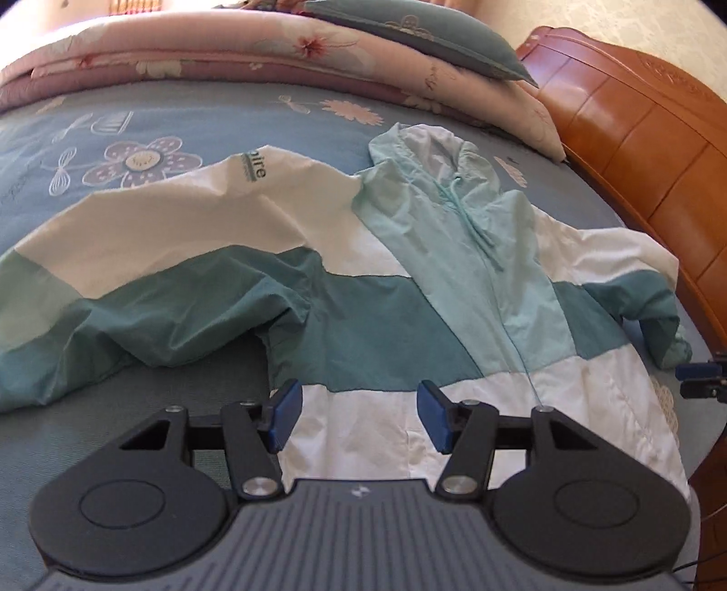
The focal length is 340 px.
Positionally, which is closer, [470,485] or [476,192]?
[470,485]

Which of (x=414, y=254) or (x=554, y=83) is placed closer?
(x=414, y=254)

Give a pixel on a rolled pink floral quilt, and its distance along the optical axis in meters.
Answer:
(273, 58), 0.642 meters

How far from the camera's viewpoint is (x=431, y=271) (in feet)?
1.11

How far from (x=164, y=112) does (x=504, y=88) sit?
0.94 m

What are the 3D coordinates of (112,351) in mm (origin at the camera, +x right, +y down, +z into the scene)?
(-178, 32, 194)

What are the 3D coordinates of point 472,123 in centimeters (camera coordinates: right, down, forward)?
(34.3, -56.2, 88.7)

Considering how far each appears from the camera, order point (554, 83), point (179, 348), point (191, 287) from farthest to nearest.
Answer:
point (554, 83) → point (191, 287) → point (179, 348)

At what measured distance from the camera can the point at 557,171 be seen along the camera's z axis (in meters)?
0.90

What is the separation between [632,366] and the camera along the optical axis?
363mm

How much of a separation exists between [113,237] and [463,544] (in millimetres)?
282

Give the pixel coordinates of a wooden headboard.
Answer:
(636,136)

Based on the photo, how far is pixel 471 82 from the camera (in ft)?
2.53

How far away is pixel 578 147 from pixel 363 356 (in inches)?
50.60

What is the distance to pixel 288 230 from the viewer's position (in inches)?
10.10

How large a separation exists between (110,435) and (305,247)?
0.20 metres

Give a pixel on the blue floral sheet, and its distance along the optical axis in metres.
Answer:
[113,136], 0.389 metres

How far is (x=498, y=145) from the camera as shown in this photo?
2.747 ft

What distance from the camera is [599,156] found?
913 mm

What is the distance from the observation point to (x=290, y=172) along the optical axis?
0.885 feet
